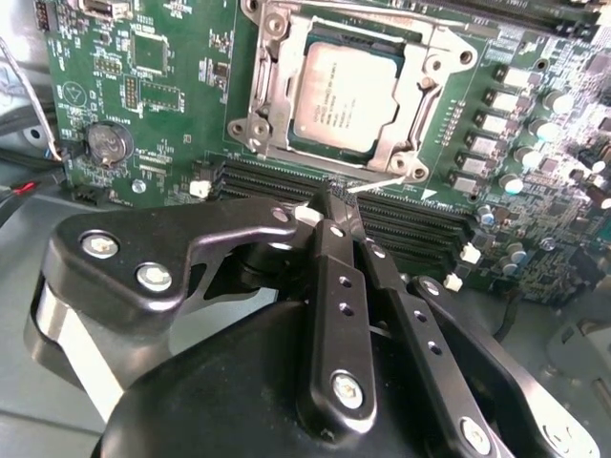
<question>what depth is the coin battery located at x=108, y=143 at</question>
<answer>Maybe 19.6 centimetres.</answer>
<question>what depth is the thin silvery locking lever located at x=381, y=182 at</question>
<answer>Maybe 19.4 centimetres.</answer>
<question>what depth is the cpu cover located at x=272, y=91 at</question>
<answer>Maybe 17.1 centimetres.</answer>
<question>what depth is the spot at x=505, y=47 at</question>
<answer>Maybe 15.7 centimetres.</answer>
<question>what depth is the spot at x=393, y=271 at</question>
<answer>Maybe 12.3 centimetres.</answer>
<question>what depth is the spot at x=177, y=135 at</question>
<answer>Maybe 19.6 centimetres.</answer>
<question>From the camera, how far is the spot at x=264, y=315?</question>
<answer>Maybe 8.4 centimetres.</answer>
